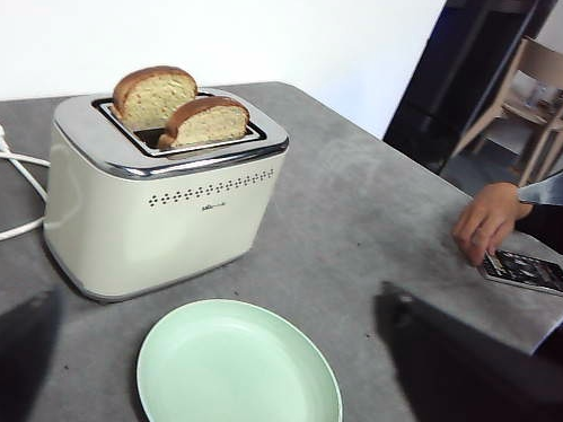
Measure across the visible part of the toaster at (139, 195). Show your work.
Physical size ≈ 25.3 cm
Edge pixels: (46, 200), (273, 190)
Size in the image = √((273 - 46)² + (200 - 190)²) = 227 px
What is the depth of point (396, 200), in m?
0.915
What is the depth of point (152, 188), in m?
0.467
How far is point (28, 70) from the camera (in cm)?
86.6
